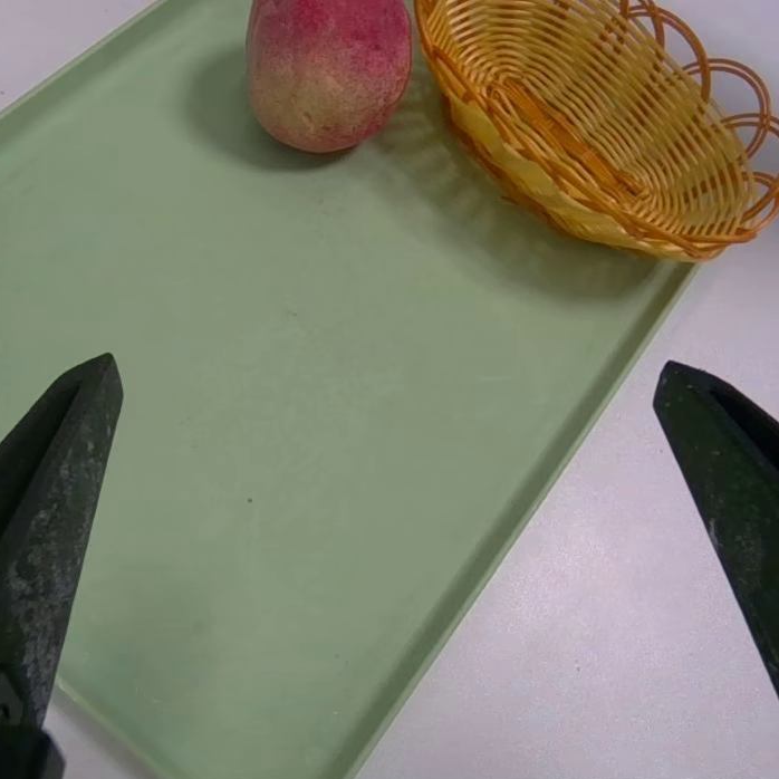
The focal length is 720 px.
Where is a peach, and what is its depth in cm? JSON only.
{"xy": [329, 46], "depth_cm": 27.0}
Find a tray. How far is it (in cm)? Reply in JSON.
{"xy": [374, 342], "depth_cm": 30.0}
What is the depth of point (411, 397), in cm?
29.5
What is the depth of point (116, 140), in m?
0.311
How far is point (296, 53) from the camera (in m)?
0.272
